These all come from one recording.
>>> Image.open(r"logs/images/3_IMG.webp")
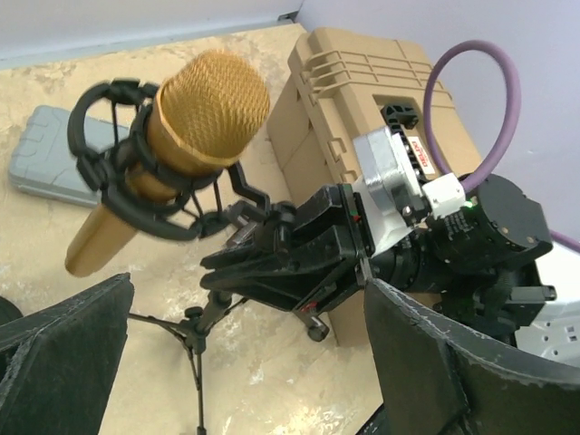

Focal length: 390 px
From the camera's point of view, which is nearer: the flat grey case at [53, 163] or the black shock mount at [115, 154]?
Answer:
The black shock mount.
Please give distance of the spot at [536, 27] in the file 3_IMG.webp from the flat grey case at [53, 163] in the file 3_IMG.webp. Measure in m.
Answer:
About 0.74 meters.
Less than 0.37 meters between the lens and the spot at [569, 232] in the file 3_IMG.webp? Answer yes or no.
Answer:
No.
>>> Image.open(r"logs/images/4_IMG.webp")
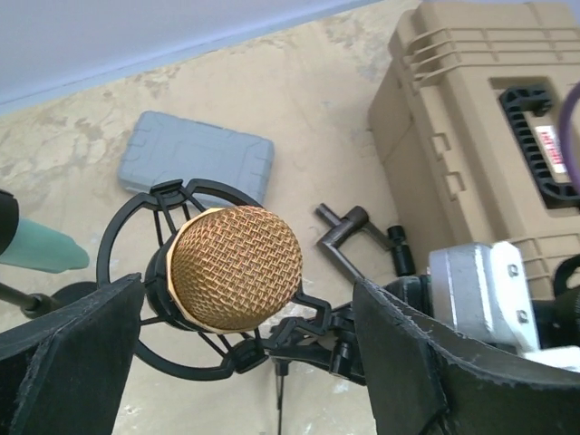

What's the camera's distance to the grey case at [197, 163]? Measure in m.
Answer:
About 0.52 meters.
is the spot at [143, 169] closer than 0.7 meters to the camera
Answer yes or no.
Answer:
Yes.
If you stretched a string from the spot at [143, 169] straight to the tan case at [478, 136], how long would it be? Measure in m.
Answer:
About 0.40 meters.
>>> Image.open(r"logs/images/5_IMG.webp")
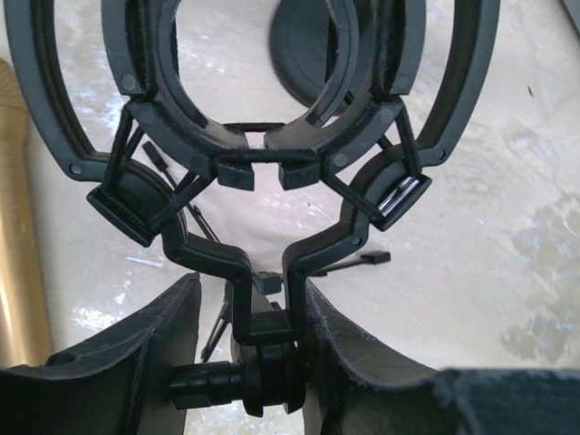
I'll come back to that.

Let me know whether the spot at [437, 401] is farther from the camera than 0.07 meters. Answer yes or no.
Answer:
No.
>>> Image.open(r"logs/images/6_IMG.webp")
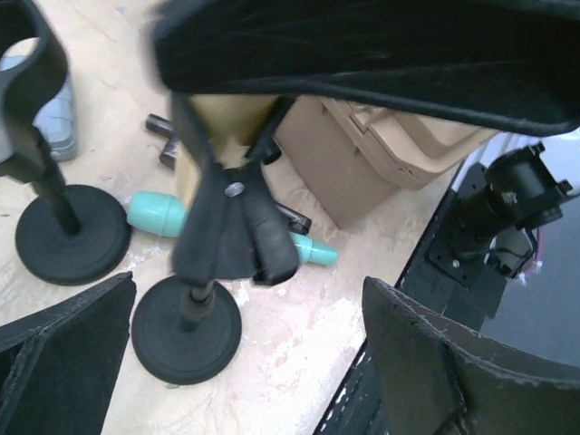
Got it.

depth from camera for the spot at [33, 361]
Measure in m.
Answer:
About 0.08 meters.
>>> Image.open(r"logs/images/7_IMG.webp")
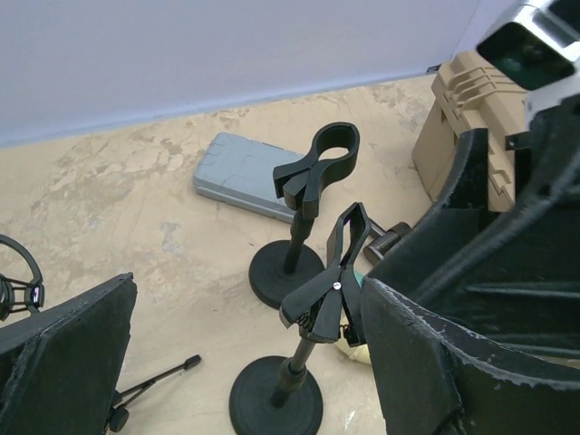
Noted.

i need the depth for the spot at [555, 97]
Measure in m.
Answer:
About 0.19 meters.
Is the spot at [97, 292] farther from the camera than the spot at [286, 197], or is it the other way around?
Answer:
The spot at [286, 197].
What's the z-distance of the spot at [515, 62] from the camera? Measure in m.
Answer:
About 0.20 meters.
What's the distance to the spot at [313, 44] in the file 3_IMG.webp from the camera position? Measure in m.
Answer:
About 0.54 meters.
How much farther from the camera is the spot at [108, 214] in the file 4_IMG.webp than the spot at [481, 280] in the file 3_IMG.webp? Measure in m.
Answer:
0.22 meters.
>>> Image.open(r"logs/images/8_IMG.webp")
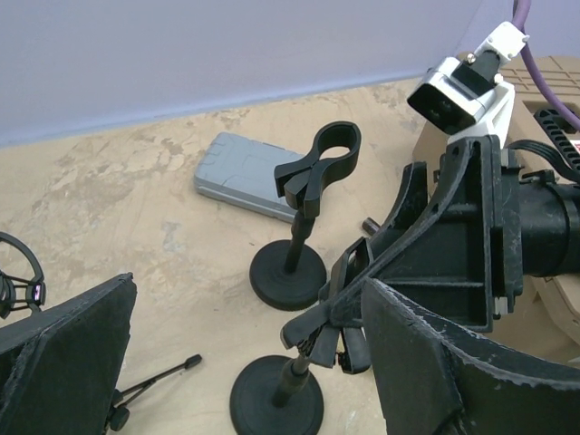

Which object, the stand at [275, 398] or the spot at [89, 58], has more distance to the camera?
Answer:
The spot at [89, 58].
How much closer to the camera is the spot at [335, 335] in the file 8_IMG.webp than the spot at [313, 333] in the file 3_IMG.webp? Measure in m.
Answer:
0.34 meters.
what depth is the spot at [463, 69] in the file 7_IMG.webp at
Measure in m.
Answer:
About 0.58 meters.
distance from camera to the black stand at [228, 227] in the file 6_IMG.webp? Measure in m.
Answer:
About 0.12 meters.
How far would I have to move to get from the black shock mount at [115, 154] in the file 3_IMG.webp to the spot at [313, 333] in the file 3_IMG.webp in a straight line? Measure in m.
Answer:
About 0.44 meters.
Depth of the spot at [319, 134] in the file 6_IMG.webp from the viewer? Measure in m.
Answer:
About 0.41 meters.
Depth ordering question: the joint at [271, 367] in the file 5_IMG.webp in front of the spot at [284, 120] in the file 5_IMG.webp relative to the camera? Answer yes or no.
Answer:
Yes.
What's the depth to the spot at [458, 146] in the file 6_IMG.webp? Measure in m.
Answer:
About 0.33 meters.
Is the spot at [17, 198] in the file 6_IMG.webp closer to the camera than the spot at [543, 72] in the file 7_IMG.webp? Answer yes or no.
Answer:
No.
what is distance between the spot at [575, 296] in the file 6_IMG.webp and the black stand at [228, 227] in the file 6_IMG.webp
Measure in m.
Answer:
About 0.61 meters.
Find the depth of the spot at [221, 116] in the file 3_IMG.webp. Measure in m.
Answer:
About 0.16 meters.
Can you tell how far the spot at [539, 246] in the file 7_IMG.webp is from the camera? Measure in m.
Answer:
About 0.15 meters.
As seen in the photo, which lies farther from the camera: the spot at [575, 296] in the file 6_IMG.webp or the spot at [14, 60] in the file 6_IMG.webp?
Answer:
The spot at [575, 296] in the file 6_IMG.webp.
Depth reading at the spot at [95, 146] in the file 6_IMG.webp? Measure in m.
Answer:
About 0.44 meters.
